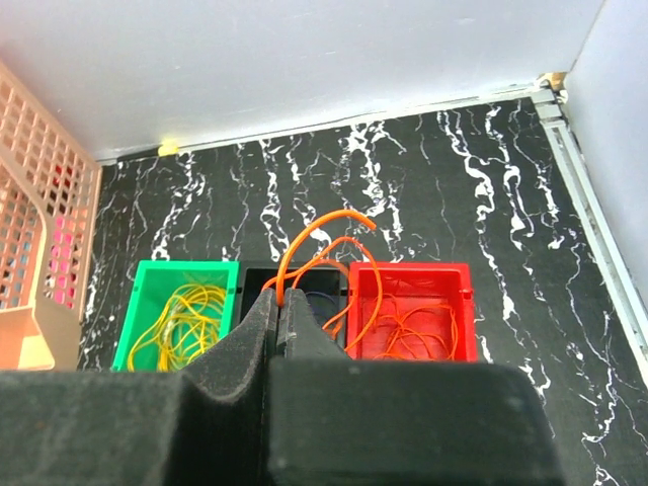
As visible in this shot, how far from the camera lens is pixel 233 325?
450mm

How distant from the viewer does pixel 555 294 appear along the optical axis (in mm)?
505

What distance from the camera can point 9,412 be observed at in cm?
3.0

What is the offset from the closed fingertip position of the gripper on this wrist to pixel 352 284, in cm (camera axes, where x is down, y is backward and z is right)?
(2.3, -30.4, 4.3)

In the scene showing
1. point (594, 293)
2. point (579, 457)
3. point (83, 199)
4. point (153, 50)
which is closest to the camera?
point (579, 457)

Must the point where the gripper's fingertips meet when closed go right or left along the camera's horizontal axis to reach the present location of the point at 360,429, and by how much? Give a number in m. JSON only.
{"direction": "right", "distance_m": 0.017}

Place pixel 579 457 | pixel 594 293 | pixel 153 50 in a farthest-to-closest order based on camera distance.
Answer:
pixel 153 50
pixel 594 293
pixel 579 457

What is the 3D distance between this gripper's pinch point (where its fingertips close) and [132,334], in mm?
376

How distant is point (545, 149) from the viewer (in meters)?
0.590

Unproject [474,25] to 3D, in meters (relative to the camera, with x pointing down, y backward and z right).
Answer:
(-0.273, -0.559, 0.188)

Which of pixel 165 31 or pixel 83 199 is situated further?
pixel 83 199

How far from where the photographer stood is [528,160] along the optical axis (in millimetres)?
586

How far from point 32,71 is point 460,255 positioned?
590mm

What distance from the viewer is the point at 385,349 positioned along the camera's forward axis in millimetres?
493

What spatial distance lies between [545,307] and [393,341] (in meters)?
0.175

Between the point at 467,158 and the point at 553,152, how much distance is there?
109 millimetres

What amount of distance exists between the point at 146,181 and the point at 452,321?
475 mm

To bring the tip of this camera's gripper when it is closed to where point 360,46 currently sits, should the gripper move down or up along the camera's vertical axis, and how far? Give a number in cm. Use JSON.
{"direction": "up", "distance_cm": 27.2}

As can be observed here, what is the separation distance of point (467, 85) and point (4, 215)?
663 millimetres

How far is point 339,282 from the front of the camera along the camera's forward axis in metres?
0.461

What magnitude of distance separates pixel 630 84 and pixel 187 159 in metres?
0.575

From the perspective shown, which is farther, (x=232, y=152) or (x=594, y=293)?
(x=232, y=152)

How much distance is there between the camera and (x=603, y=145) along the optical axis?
569mm

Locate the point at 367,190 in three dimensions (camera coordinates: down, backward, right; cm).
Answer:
(-7.0, -59.5, 5.7)

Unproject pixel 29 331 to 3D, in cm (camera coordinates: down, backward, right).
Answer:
(11.3, -53.8, -37.6)

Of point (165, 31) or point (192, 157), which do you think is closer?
point (165, 31)

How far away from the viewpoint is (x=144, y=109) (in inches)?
24.41
